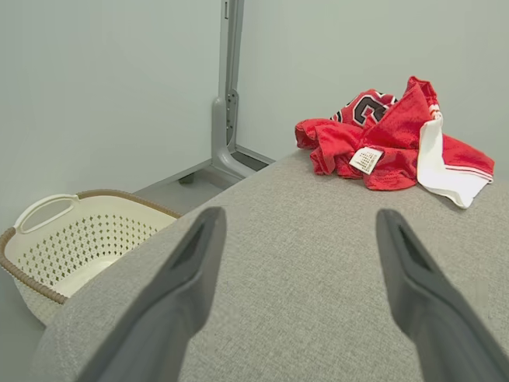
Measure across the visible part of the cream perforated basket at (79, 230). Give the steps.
Actual span: about 24.2 cm
Edges: (15, 283), (126, 193)
Span in pixels = sqrt((126 - 15)^2 + (283 - 193)^2) = 143 px
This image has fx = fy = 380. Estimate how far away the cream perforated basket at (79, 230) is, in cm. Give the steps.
Depth = focal length * actual span / span in pixels = 380 * 24.2 / 143 = 64.3 cm
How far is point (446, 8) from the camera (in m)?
0.720
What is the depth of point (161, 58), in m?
0.757
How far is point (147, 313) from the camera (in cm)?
6.8
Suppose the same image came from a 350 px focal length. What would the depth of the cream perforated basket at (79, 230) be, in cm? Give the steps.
Depth = focal length * actual span / span in pixels = 350 * 24.2 / 143 = 59.2 cm
